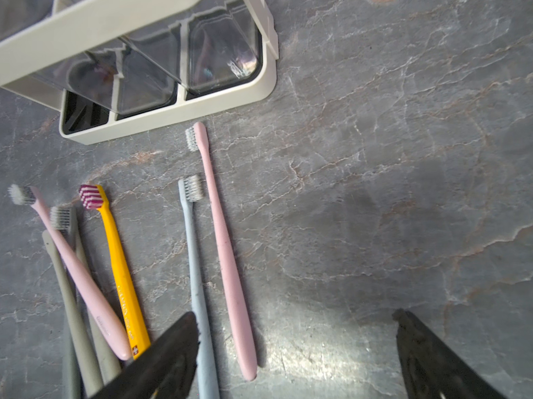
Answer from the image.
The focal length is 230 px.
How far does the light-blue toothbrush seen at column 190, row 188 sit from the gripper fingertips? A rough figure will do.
14 cm
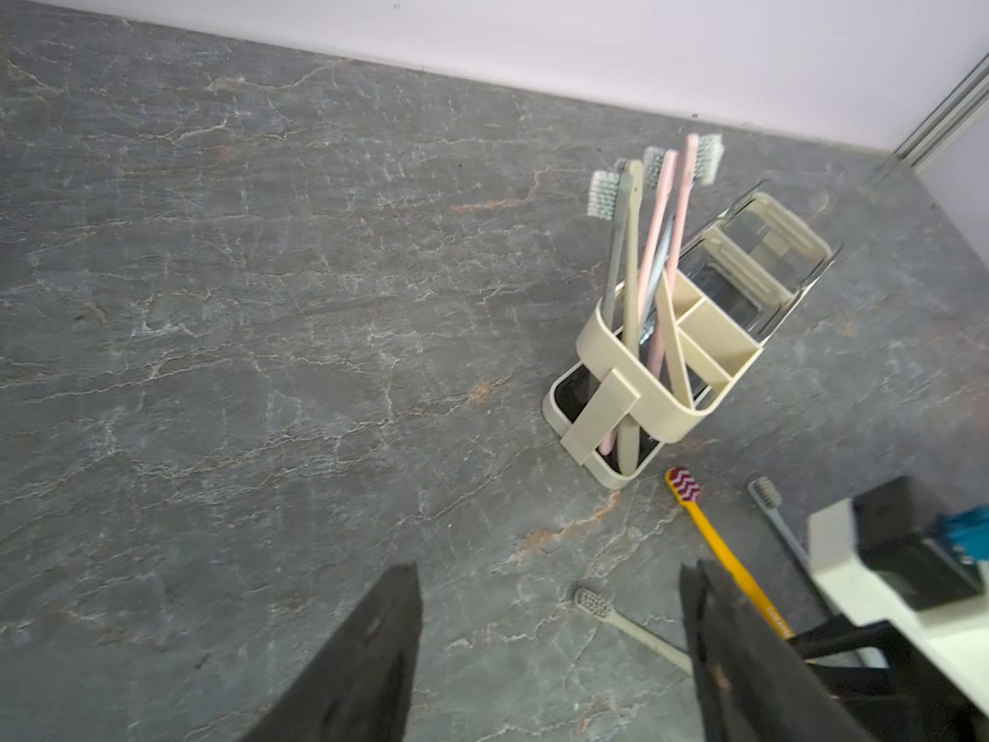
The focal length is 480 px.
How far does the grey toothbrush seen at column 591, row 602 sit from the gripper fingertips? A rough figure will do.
21 cm
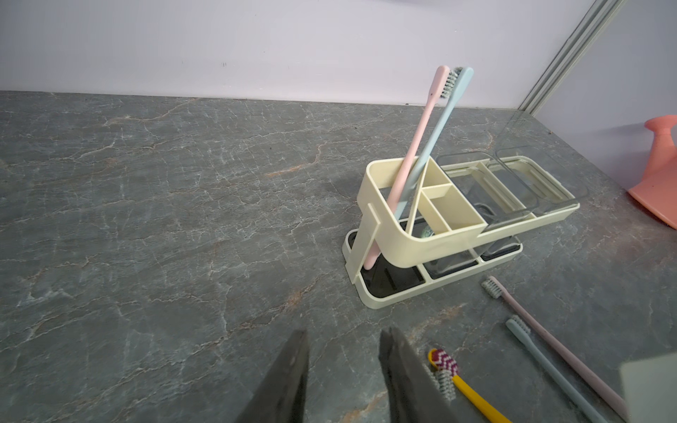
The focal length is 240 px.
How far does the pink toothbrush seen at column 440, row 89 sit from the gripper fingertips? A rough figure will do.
18 cm
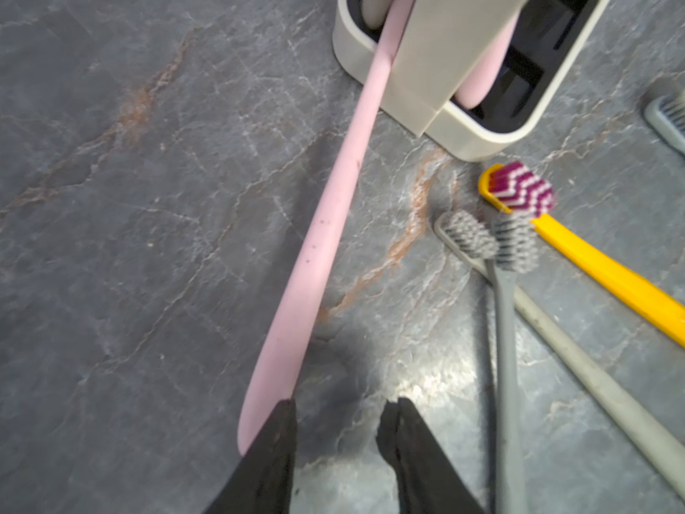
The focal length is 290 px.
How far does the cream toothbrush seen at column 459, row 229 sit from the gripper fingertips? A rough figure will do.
7 cm
